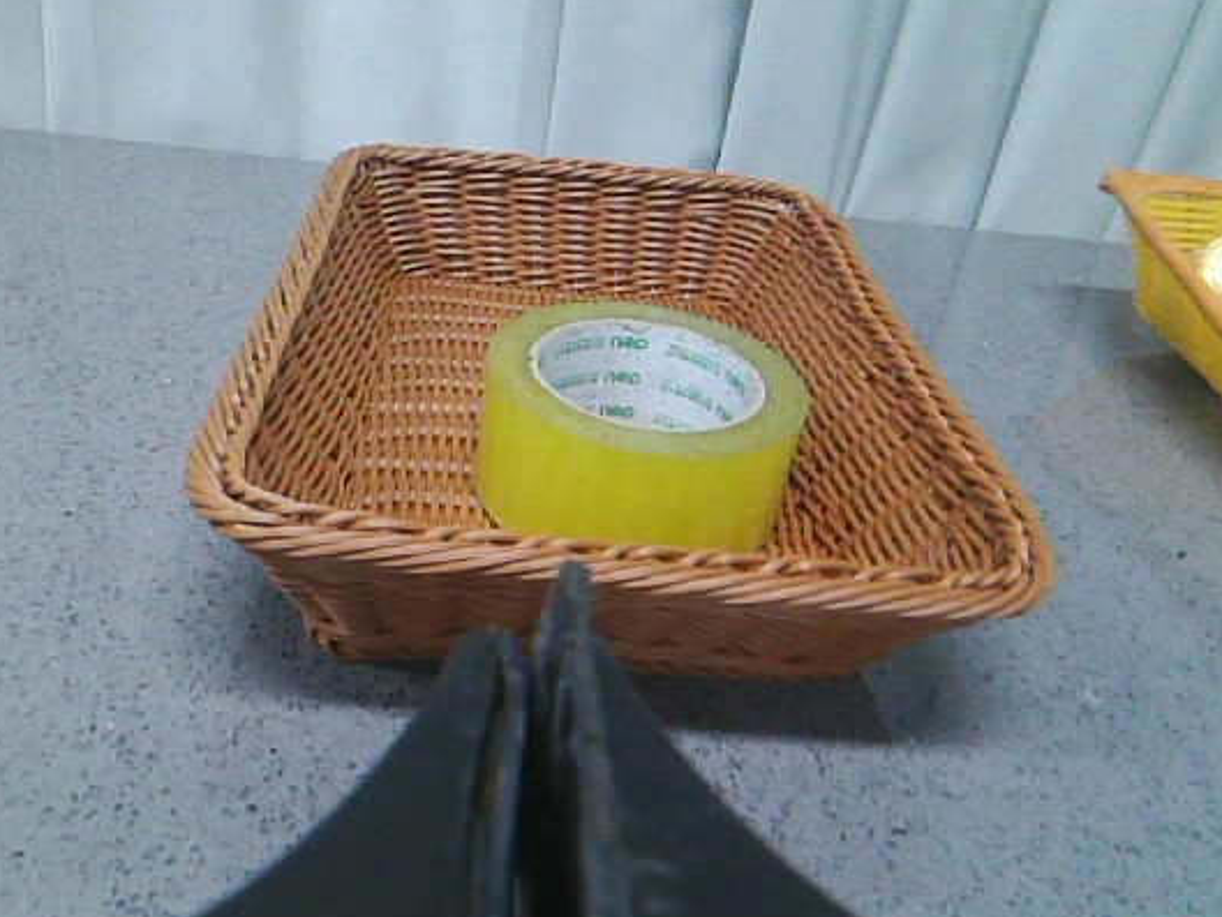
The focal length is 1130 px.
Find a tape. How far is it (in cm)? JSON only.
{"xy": [604, 456], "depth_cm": 34.2}
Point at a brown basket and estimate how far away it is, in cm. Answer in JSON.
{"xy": [333, 451], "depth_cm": 40.5}
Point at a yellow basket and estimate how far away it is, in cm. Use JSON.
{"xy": [1179, 213], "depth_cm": 63.4}
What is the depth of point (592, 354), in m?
0.42
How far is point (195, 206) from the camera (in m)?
0.65
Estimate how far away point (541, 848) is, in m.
0.10
